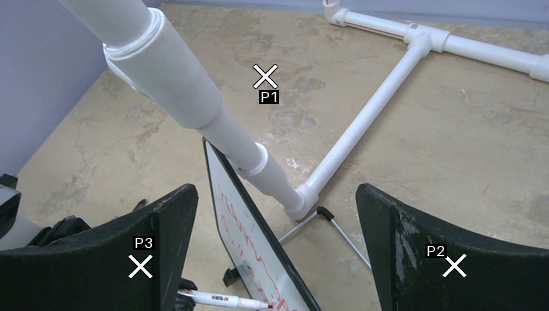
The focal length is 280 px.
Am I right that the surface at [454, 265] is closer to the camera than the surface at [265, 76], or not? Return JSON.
{"answer": true}
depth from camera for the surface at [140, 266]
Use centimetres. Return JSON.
{"answer_cm": 9}
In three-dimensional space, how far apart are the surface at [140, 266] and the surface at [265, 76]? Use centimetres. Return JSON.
{"answer_cm": 51}
